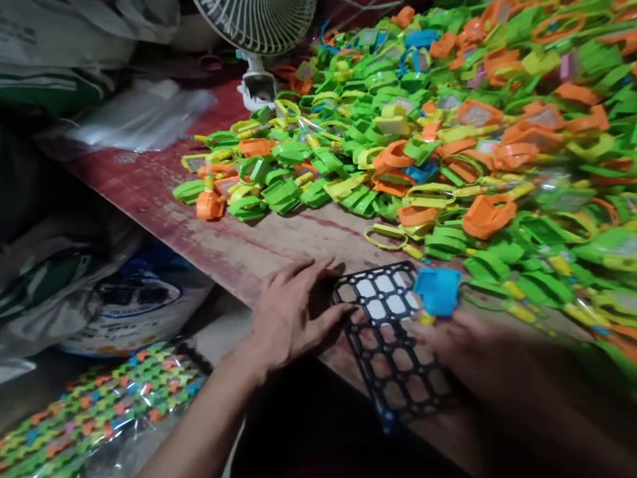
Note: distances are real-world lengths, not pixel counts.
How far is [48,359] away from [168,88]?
3.494 ft

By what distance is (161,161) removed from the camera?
47.0 cm

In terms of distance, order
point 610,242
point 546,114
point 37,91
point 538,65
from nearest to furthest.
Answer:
point 610,242
point 546,114
point 538,65
point 37,91

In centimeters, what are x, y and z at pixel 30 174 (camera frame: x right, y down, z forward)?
(-56.0, -16.8, 50.8)

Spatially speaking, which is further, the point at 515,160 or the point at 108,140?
the point at 108,140

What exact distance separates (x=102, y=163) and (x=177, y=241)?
0.926ft

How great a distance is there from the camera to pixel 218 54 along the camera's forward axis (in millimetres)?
638

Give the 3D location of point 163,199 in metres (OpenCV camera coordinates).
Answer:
(-0.249, -0.085, 0.425)

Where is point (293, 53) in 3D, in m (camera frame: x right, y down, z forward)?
(-0.066, -0.651, 0.650)

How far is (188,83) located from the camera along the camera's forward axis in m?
0.601

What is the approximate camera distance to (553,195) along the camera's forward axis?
11.38 inches

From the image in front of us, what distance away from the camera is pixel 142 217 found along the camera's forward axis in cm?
41.2

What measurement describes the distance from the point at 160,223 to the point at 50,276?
0.367 m

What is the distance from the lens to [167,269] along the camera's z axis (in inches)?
27.93

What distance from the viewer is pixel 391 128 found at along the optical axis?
32.4 centimetres

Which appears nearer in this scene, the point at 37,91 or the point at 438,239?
the point at 438,239

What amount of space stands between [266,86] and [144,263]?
0.634m

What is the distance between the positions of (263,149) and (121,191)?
26.1cm

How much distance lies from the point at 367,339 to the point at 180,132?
57.4cm

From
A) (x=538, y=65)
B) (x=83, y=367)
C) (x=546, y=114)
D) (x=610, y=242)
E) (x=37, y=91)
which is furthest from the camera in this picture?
(x=83, y=367)

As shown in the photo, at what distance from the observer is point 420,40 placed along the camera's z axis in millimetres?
456

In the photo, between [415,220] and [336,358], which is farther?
[415,220]

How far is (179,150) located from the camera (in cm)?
48.3
